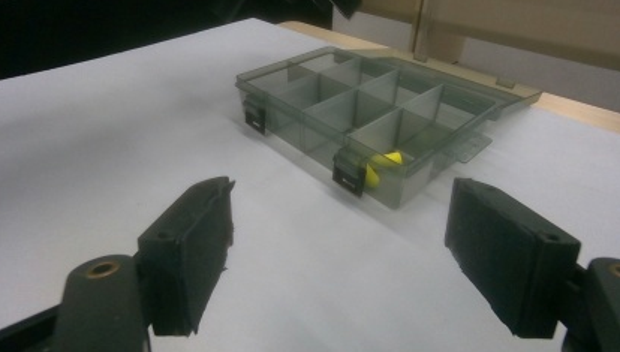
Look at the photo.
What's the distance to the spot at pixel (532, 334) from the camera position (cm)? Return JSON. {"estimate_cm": 7.0}
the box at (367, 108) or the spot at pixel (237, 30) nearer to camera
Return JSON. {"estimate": "box at (367, 108)"}
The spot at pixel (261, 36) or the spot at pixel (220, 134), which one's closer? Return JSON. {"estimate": "spot at pixel (220, 134)"}
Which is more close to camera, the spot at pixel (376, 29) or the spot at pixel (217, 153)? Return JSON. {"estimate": "spot at pixel (217, 153)"}
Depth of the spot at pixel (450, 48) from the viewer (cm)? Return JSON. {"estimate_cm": 200.7}
